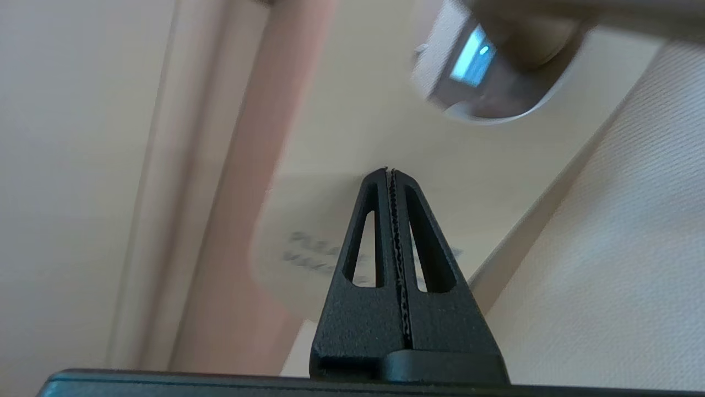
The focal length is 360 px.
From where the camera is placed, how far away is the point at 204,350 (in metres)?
0.540

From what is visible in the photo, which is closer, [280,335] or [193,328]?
[280,335]

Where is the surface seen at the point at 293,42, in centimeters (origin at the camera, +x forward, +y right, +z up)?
(39.9, -6.7, 17.8)

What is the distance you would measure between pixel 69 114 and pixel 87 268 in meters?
0.199

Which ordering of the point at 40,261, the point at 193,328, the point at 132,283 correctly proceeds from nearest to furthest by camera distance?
the point at 40,261 → the point at 132,283 → the point at 193,328

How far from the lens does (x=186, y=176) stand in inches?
19.09

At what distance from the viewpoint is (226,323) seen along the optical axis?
48.3 cm

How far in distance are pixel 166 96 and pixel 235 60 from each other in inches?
4.47

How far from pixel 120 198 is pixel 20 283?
0.475 ft

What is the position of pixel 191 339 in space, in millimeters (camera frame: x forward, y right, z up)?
(594, -271, -234)

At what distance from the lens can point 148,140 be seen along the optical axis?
0.410 m

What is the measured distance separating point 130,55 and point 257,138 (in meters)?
0.157

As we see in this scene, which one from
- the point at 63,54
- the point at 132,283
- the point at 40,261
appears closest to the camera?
the point at 63,54

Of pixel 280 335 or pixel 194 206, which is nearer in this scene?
pixel 280 335

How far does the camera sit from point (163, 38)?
14.62 inches

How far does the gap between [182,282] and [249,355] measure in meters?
0.251

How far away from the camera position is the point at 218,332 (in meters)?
0.502

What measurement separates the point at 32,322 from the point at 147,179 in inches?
9.10

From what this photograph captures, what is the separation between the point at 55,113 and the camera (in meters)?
0.349

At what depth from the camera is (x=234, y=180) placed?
506 mm

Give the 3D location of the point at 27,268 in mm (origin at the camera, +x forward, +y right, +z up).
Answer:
(404, -374, -78)

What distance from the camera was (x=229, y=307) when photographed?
0.478m

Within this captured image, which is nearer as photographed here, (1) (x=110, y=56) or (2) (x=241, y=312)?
(1) (x=110, y=56)
